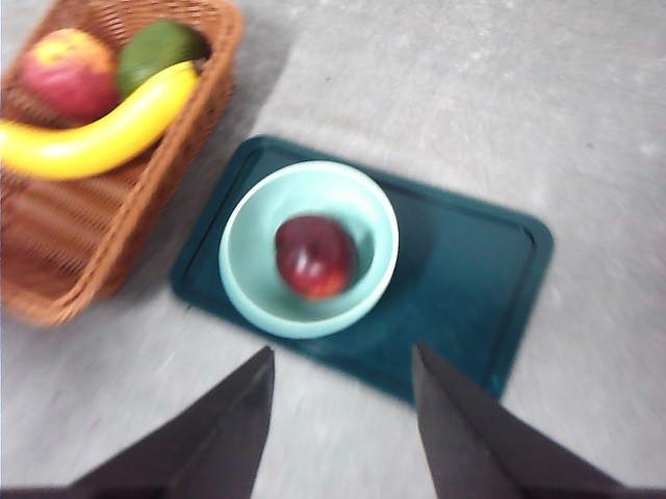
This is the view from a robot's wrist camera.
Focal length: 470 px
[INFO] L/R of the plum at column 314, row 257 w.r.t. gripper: left
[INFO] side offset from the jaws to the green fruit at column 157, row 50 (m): left by 0.15
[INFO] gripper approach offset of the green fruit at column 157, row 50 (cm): 31
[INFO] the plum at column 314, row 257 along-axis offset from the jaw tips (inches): 7
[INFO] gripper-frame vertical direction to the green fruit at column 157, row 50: up
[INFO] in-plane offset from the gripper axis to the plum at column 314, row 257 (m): left by 0.02; down by 0.04
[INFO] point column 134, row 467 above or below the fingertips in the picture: below
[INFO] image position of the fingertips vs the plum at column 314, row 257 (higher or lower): lower
